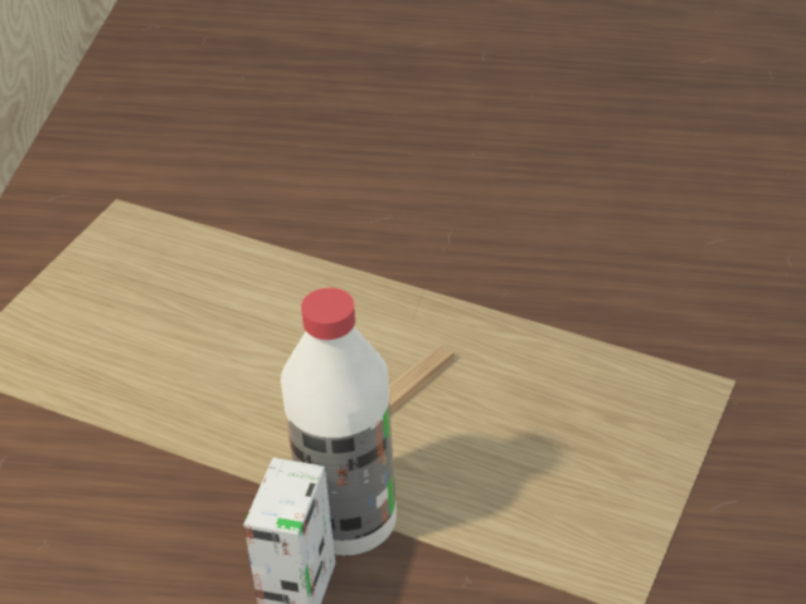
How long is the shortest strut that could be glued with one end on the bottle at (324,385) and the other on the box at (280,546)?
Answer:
~6 millimeters
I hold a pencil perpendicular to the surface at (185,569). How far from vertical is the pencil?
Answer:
~0 degrees
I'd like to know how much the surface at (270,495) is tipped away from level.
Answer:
~0 degrees
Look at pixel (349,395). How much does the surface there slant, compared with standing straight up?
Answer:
~26 degrees
